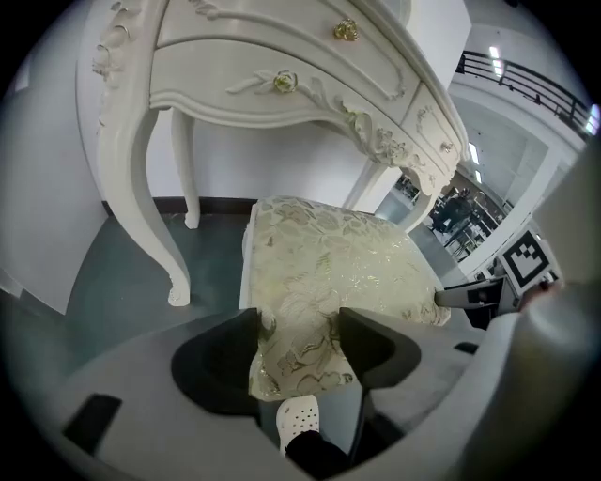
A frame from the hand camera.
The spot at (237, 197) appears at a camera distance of 0.732 m.
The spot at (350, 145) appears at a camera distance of 0.651 m.
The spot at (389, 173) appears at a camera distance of 0.827 m.
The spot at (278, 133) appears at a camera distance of 0.532 m.
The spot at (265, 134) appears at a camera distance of 0.519 m.
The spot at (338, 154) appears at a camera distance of 0.690 m.
